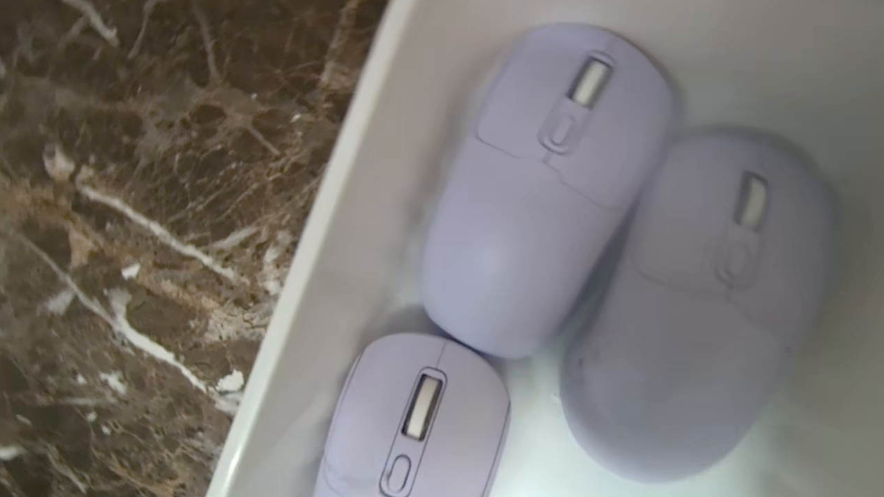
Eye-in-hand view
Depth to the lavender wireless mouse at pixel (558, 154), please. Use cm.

Roughly 13.9 centimeters from the viewpoint.

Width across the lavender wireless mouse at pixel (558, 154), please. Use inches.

Somewhere near 2.1 inches.

